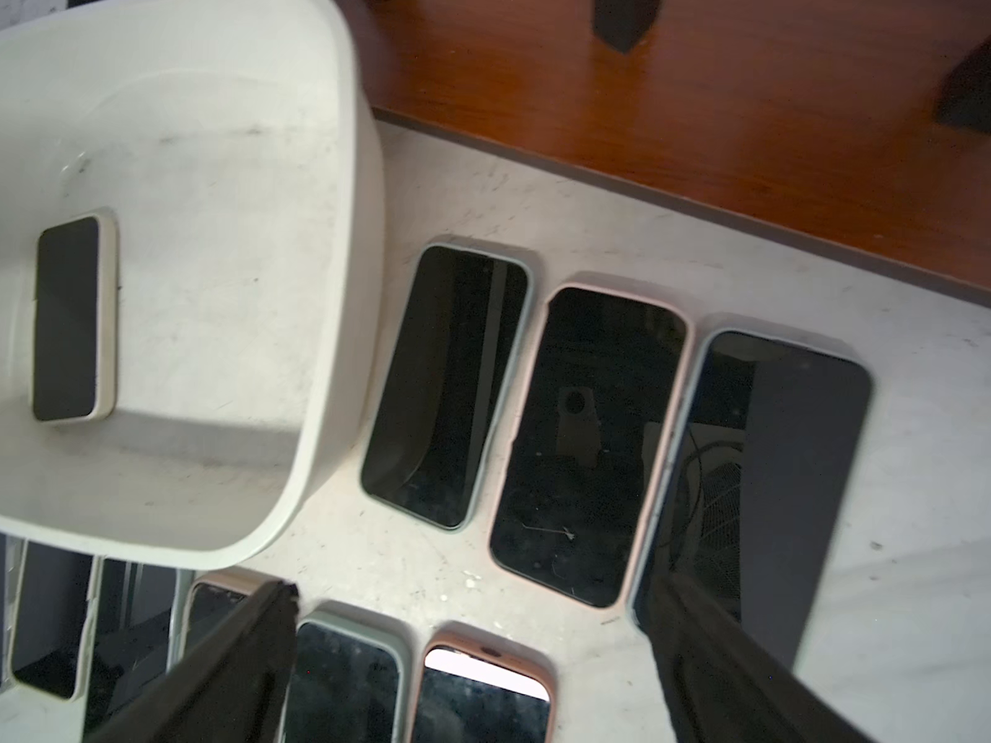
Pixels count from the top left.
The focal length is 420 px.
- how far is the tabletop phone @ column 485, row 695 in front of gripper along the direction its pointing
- Approximately 63 mm.
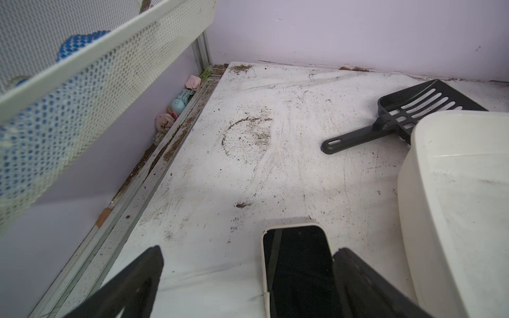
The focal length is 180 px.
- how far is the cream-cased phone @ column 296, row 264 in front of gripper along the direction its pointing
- Approximately 55 mm.
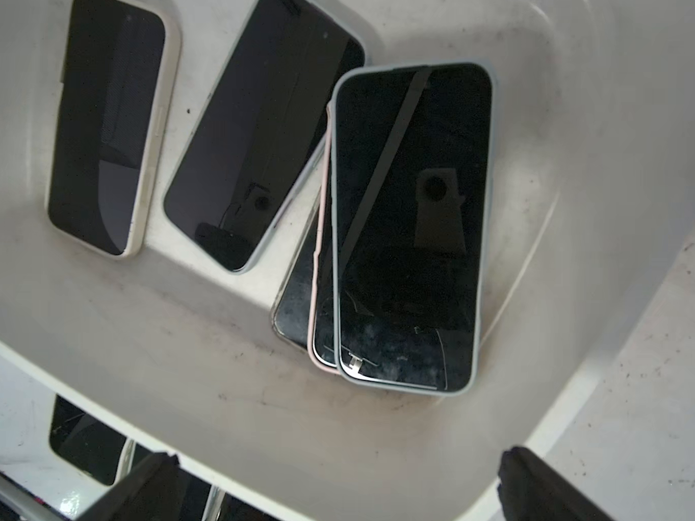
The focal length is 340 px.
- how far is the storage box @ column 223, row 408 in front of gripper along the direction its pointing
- Approximately 83 mm.
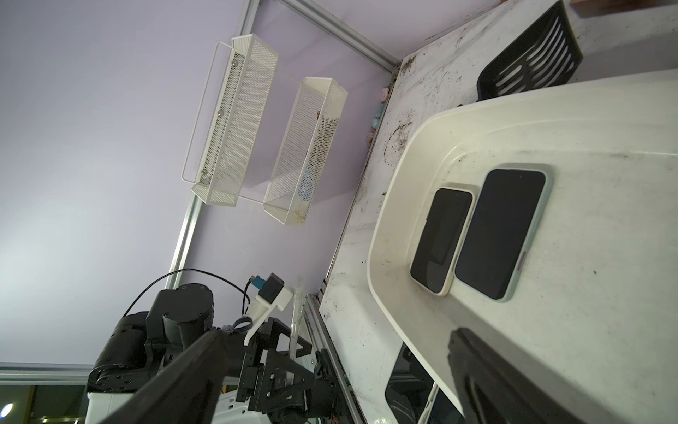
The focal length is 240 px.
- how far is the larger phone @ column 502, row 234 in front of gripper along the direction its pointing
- Approximately 187 mm.
